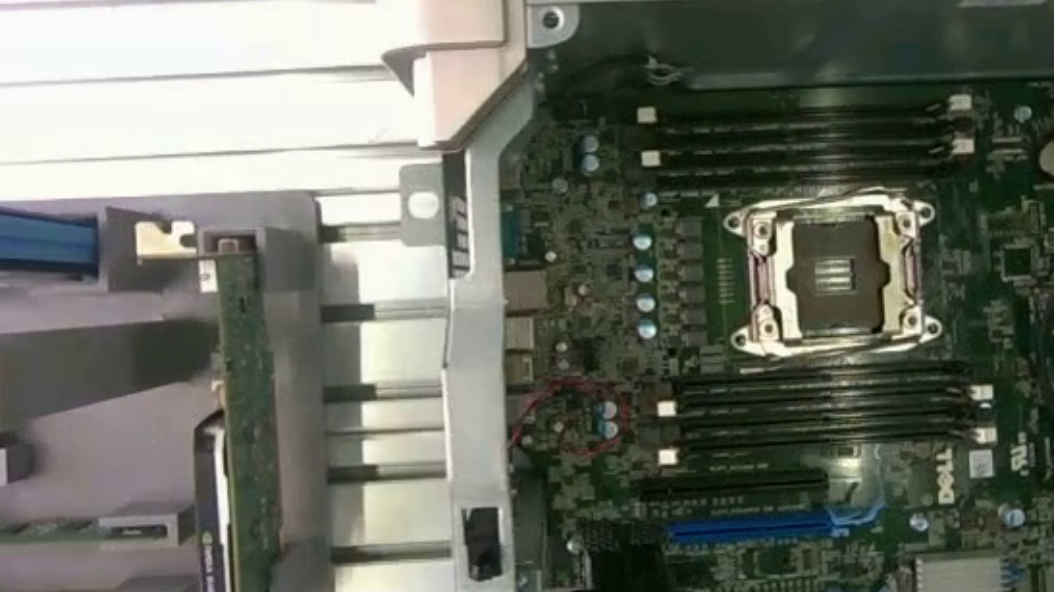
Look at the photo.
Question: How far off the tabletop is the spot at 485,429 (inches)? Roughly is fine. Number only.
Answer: 7

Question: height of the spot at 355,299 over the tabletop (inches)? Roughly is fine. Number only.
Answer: 0

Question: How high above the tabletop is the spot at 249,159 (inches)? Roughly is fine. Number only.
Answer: 0

